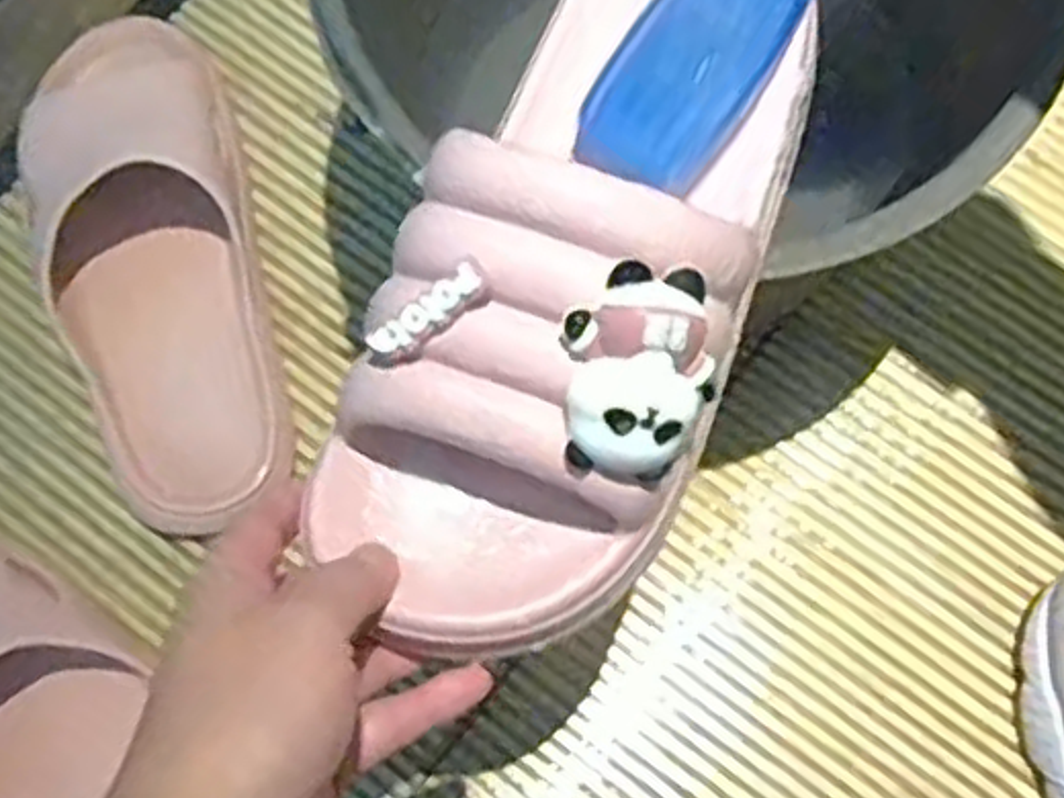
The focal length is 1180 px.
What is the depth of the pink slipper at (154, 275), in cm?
54.0
